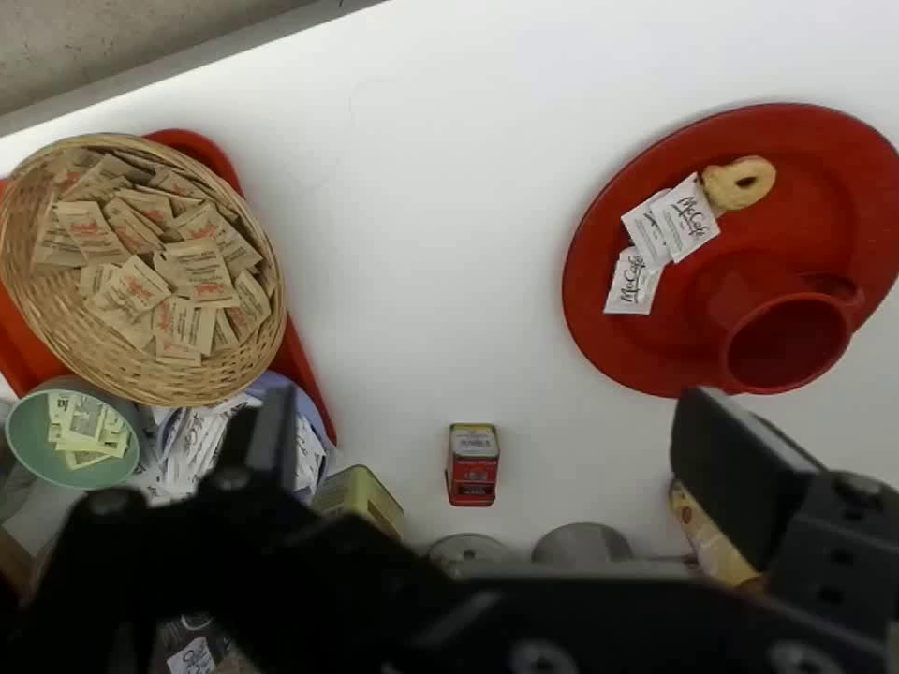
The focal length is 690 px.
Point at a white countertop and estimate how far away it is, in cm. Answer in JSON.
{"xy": [425, 282], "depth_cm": 58.9}
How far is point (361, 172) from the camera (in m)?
0.538
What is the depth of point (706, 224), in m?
0.538
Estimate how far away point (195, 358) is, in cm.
58.5
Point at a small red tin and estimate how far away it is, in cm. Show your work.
Location: (473, 464)
Edge pixels: (472, 423), (472, 506)
Span in the image = 506 − 423 = 83 px
Actual span ≈ 8.3 cm
Distance = focal length × actual span ÷ span in the image = 690 × 8.3 ÷ 83 = 69.0 cm
